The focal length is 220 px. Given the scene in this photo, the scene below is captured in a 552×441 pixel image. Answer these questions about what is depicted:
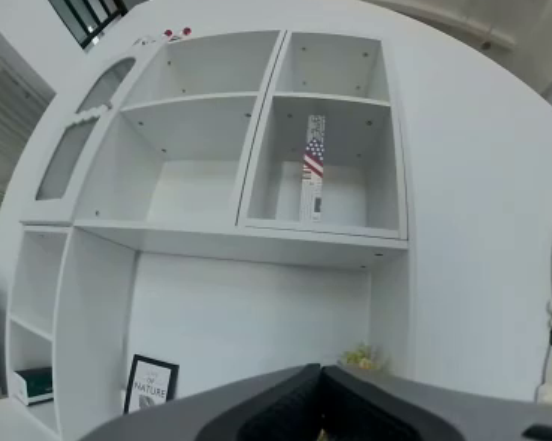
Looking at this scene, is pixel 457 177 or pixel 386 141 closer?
pixel 386 141

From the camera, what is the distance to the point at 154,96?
681 mm

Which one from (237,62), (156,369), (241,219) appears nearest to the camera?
(241,219)

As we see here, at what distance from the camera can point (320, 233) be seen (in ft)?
1.139

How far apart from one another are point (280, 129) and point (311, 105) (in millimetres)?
111

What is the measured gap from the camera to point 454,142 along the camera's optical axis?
664mm

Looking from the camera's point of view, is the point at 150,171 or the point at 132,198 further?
the point at 150,171

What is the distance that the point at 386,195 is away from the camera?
41.9cm

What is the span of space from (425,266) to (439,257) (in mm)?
54

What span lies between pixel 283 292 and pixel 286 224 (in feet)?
0.889

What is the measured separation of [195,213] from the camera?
68.2cm

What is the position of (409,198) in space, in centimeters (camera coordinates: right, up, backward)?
(22.6, 4.5, -34.7)

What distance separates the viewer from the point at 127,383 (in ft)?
1.688

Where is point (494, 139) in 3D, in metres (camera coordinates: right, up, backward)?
(0.859, 0.379, -0.653)

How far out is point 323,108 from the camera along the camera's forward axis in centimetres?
48.2

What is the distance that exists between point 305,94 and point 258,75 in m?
0.396

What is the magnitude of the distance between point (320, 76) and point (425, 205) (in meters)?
0.545

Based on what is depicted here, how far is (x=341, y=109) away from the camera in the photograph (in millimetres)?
475

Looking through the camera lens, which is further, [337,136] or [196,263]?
[196,263]

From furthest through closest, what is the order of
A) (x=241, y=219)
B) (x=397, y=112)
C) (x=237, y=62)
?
(x=237, y=62) > (x=397, y=112) > (x=241, y=219)

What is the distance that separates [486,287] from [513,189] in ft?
1.417

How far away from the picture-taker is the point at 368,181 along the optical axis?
587mm

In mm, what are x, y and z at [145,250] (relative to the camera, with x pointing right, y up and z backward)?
(-389, -78, -646)
